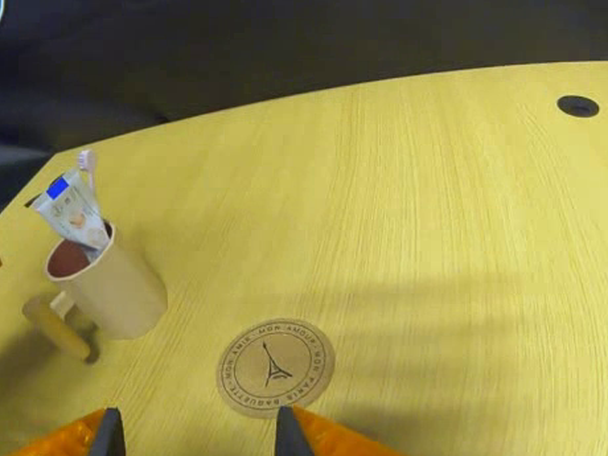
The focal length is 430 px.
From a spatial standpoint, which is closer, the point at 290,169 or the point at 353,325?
the point at 353,325

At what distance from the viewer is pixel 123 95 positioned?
0.634 m

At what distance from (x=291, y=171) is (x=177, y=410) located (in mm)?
331

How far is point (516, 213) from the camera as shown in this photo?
1.128 ft

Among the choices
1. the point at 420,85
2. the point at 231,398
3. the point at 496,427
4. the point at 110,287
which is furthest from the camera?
the point at 420,85

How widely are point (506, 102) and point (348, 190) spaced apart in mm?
250

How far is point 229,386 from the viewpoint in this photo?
0.303 metres

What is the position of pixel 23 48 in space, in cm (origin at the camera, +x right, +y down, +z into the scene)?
(-43.7, -34.7, 52.3)

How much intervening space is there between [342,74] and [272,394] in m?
0.500

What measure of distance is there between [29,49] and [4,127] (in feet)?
0.783

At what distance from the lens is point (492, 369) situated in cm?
25.2

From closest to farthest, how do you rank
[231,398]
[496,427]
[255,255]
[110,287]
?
[496,427] < [231,398] < [110,287] < [255,255]

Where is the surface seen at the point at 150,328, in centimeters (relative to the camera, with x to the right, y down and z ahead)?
(-14.4, 11.1, 37.5)

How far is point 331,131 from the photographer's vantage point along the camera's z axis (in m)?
0.542

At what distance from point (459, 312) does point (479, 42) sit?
431 mm

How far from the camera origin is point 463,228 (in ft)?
1.161

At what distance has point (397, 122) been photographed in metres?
0.508

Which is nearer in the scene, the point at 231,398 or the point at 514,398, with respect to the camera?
the point at 514,398

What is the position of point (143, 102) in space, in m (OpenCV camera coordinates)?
(-0.262, -0.245, 0.651)

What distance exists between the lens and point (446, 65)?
0.550 meters

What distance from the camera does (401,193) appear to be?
16.32 inches

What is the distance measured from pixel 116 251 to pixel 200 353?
0.123 m

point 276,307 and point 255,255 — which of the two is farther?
point 255,255
